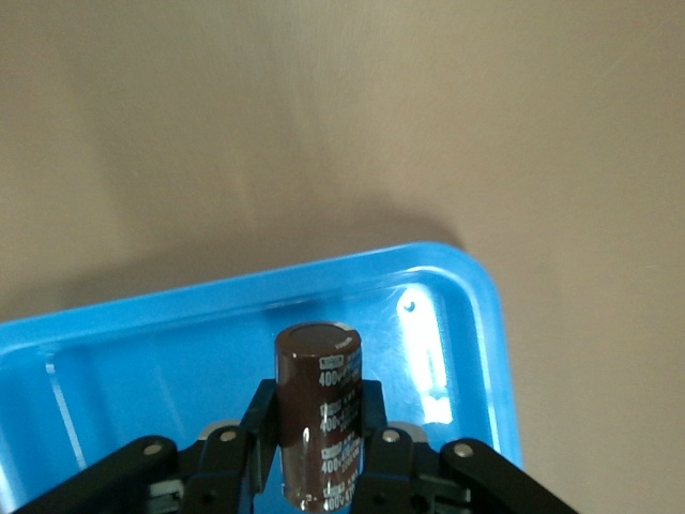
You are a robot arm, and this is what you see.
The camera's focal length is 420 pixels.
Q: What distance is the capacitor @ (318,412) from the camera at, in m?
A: It's 0.137 meters away.
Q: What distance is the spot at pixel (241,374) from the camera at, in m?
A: It's 0.224 meters away.
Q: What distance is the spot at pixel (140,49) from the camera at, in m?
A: It's 0.198 meters away.
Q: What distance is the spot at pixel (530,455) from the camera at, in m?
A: It's 0.235 meters away.
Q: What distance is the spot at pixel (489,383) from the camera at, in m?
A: It's 0.192 meters away.
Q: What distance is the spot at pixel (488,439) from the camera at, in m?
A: It's 0.199 meters away.
